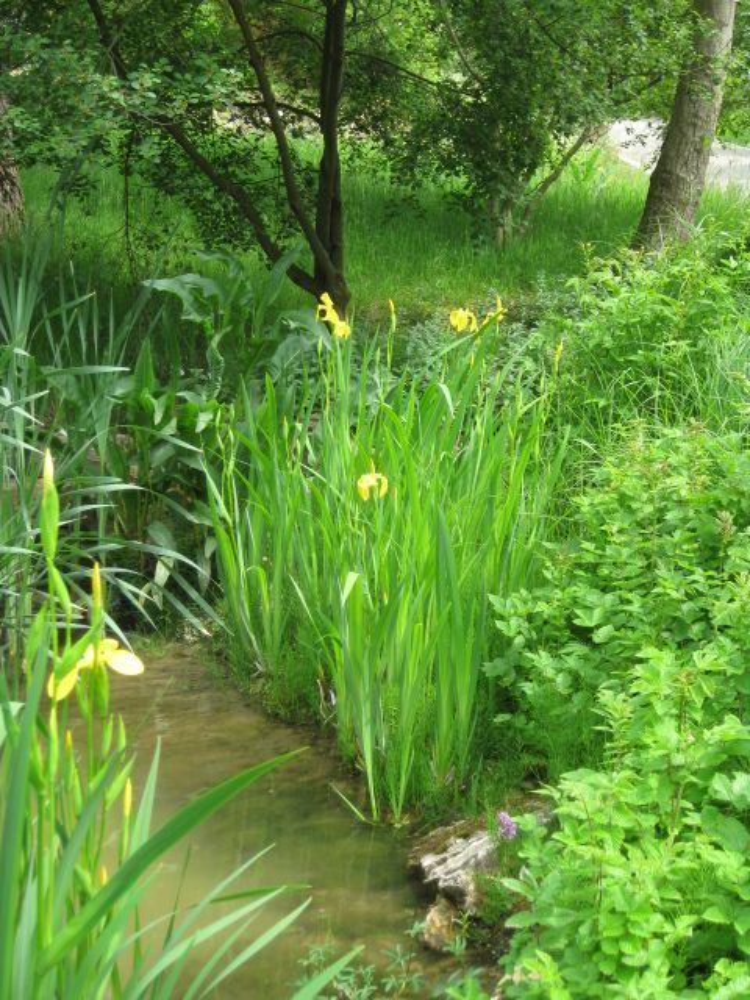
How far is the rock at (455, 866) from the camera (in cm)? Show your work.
Endpoints: (413, 865), (497, 865)
Real size ≈ 19.3 cm
Apparent size = 497 − 413 = 84 px
Focal length ≈ 1310 px
Distance = focal length × real size ÷ apparent size = 1310 × 19.3 ÷ 84 = 301.0 cm
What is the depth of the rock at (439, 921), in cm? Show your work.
Endpoints: (440, 897), (440, 952)
Real size ≈ 12.0 cm
Apparent size = 952 − 897 = 55 px
Distance = focal length × real size ÷ apparent size = 1310 × 12.0 ÷ 55 = 285.8 cm
